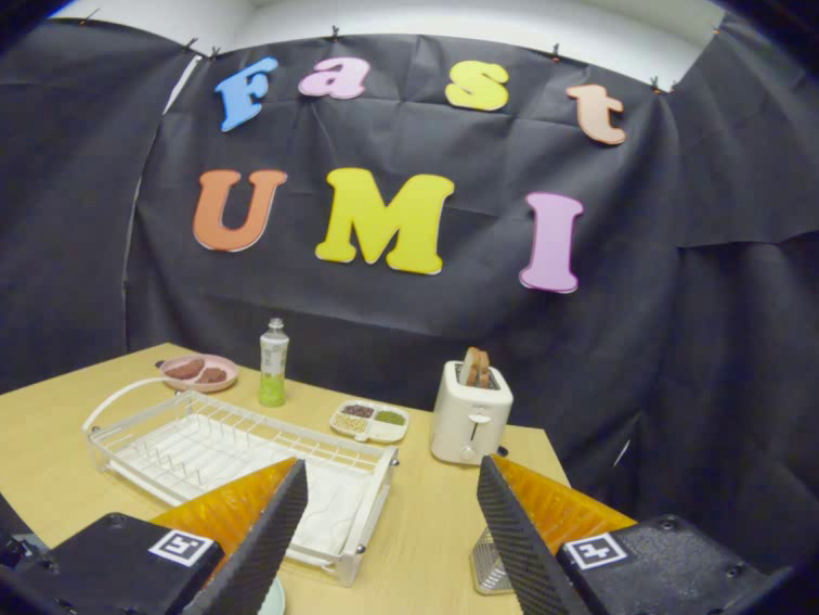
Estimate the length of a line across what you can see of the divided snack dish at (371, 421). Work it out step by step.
Physical size ≈ 15.6 cm
Edges: (333, 415), (406, 430)
Size in pixels = sqrt((406 - 333)^2 + (430 - 415)^2) = 75 px
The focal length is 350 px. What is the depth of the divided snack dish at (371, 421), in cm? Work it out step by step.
Distance = focal length * physical size / size in pixels = 350 * 15.6 / 75 = 72.8 cm
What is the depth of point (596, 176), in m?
0.746
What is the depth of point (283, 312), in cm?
93.0
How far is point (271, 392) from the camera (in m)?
0.698
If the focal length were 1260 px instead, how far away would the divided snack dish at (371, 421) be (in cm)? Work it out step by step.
Distance = focal length * physical size / size in pixels = 1260 * 15.6 / 75 = 262.1 cm
